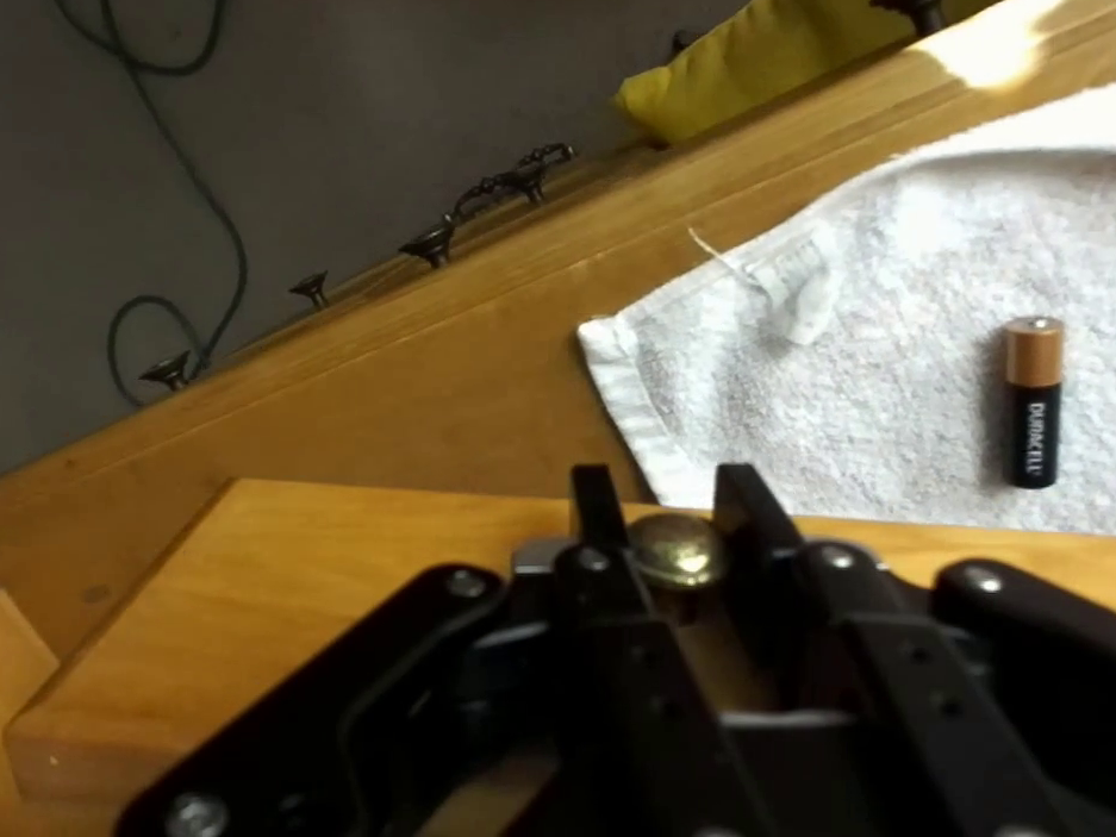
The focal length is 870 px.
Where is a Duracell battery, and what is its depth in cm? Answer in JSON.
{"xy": [1034, 332], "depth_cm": 23.3}
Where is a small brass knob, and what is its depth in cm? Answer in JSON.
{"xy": [679, 547], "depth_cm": 15.1}
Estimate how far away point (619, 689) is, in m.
0.093
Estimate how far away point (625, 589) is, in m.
0.120
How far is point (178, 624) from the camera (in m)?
0.162
